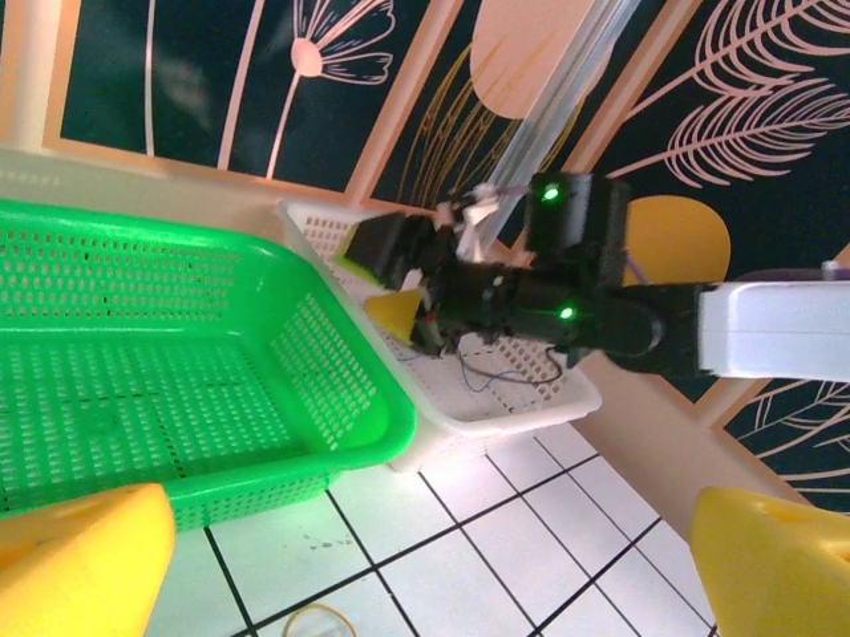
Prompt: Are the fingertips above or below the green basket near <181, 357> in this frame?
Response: below

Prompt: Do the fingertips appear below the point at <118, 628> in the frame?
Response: no

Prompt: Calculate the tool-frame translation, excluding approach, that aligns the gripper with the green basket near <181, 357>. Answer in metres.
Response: left 0.213, down 0.158

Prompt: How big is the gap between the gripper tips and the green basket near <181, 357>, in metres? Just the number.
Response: 0.418

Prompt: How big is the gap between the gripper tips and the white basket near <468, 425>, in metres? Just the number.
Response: 0.310

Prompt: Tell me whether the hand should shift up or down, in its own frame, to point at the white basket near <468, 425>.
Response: down

